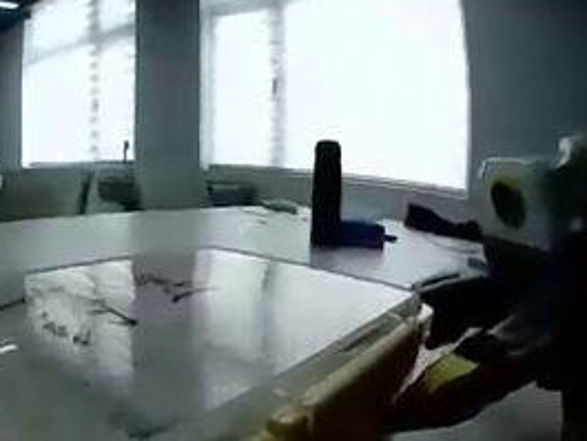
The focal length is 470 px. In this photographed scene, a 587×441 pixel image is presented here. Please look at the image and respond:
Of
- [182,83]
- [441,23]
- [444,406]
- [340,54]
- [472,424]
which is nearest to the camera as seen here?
[444,406]

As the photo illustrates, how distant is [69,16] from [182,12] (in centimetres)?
141.7

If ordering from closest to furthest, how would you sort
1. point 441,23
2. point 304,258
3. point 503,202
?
point 503,202 → point 304,258 → point 441,23

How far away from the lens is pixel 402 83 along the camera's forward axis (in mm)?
2445

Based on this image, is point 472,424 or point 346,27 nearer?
point 472,424

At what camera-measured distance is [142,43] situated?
10.620 feet

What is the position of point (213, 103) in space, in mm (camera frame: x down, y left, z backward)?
(-783, 490, -3043)

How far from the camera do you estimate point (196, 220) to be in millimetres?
1238

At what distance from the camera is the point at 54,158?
12.708ft

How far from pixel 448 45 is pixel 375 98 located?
52.9 cm

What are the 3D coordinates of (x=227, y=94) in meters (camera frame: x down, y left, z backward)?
(-0.826, 0.392, -2.996)

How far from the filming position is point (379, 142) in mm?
2536

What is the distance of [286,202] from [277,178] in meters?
0.82

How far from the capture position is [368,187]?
2548 millimetres

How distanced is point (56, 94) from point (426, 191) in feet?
10.78

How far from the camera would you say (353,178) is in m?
2.59

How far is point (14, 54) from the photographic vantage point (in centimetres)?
405.9

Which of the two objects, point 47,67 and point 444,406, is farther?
point 47,67

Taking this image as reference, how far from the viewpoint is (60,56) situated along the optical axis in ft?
12.33

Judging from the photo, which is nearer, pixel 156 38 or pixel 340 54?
pixel 340 54

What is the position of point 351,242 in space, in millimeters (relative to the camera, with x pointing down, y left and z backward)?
(46, -131, -1054)

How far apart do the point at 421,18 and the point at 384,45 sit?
27.6 cm

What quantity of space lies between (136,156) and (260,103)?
3.576 ft
